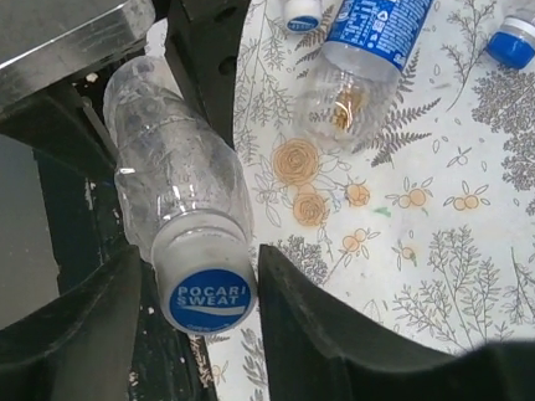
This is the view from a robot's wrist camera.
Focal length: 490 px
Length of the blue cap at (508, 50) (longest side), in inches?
Approx. 1.1 inches.

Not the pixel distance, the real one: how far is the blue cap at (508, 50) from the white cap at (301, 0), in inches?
Approx. 5.9 inches.

